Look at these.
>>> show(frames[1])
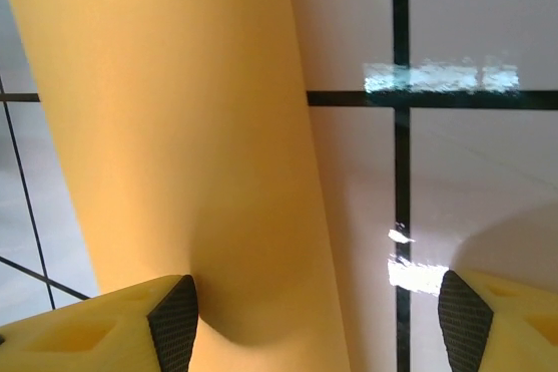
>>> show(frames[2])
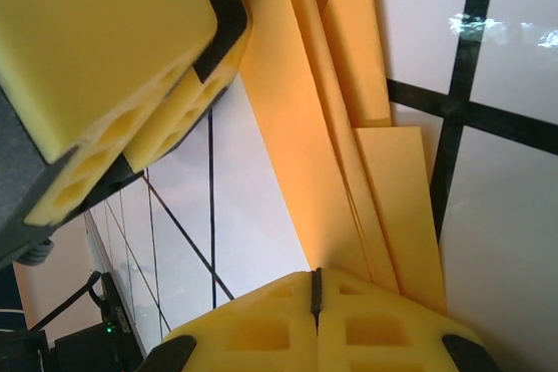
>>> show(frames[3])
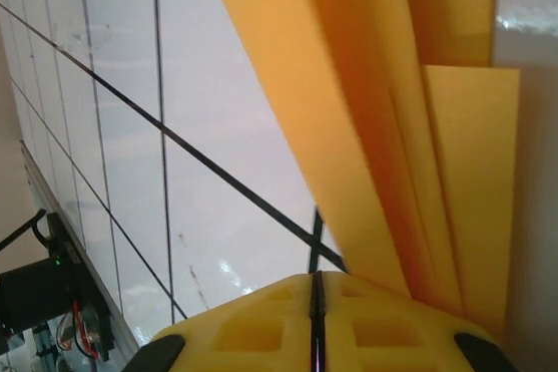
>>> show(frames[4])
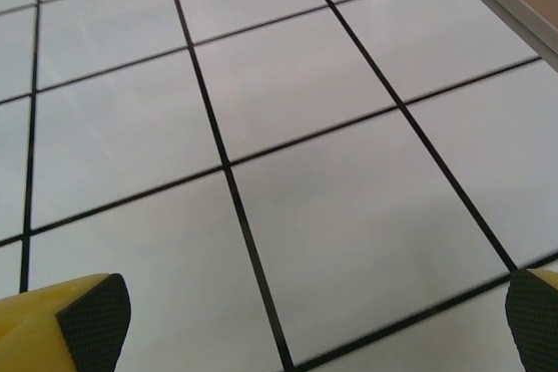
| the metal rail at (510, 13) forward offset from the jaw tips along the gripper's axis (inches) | 8.1 |
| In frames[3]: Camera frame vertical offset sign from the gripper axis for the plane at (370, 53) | up |
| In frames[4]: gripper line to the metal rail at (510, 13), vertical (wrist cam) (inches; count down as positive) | -1.4 |
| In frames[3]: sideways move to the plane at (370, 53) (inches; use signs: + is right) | 0.4 |
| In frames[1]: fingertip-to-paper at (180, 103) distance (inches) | 2.2 |
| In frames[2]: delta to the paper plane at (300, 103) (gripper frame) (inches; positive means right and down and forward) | (-0.2, -1.7, 0.5) |
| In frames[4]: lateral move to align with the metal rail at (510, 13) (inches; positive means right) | 5.2 |
